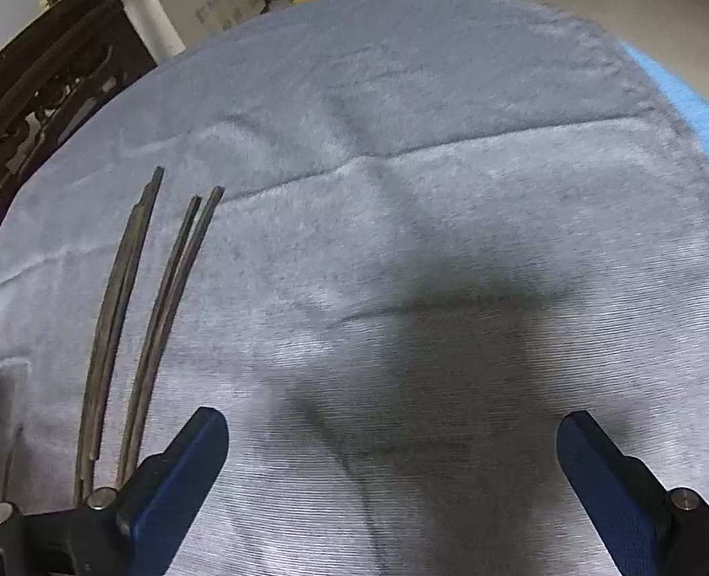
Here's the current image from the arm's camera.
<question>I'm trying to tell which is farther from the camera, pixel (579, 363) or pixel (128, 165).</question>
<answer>pixel (128, 165)</answer>
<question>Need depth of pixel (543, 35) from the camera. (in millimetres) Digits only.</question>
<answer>296</answer>
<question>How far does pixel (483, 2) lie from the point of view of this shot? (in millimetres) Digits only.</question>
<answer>355</answer>
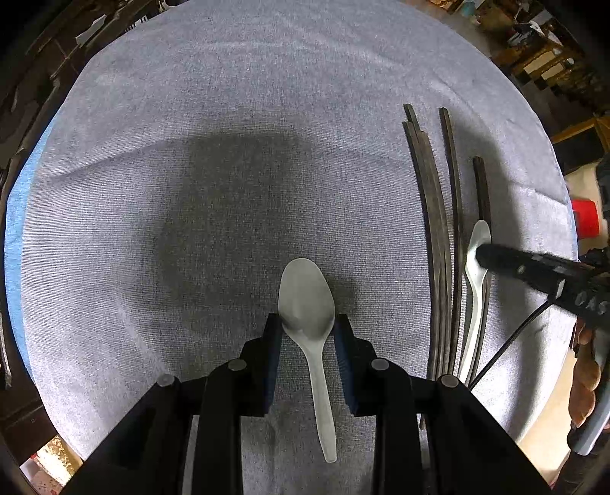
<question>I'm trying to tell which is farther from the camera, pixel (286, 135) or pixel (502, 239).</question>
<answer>pixel (502, 239)</answer>
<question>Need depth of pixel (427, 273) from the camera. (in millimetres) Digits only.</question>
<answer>148</answer>
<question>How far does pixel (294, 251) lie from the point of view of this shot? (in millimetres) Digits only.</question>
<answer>135</answer>
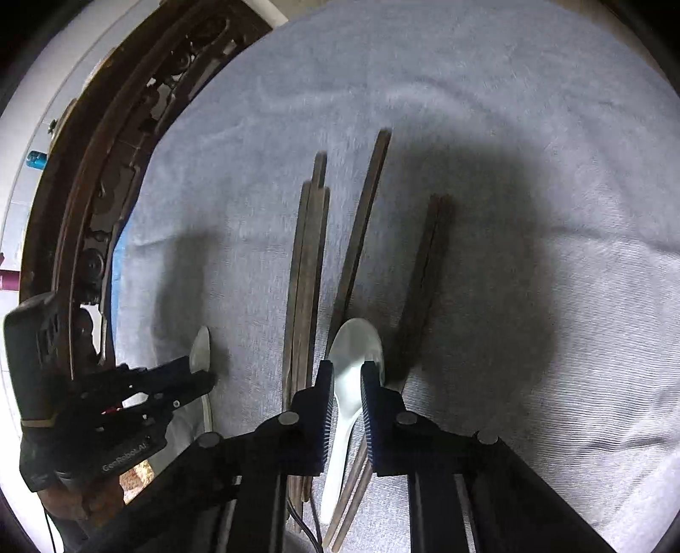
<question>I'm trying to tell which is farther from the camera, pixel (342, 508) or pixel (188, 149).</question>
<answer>pixel (188, 149)</answer>
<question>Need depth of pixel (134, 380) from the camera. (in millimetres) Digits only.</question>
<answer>153</answer>
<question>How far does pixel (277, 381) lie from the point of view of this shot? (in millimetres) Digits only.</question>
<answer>136</answer>
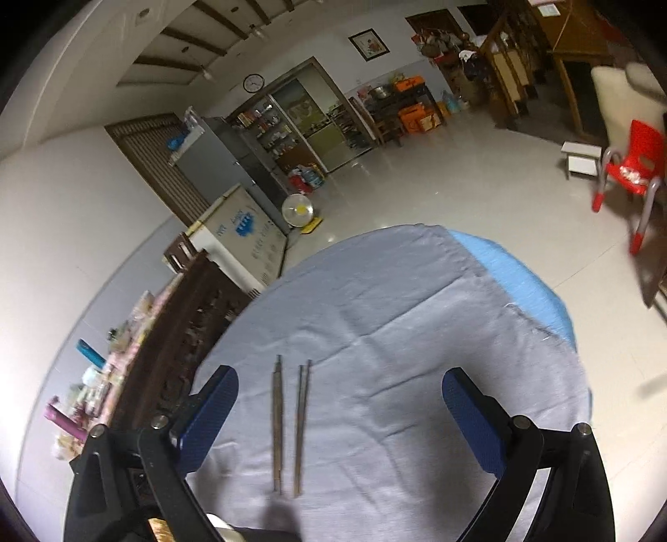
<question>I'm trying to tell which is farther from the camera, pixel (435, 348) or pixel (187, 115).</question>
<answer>pixel (187, 115)</answer>
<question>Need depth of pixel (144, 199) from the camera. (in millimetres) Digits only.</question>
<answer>1825</answer>
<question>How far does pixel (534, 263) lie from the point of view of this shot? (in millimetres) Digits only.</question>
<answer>945</answer>
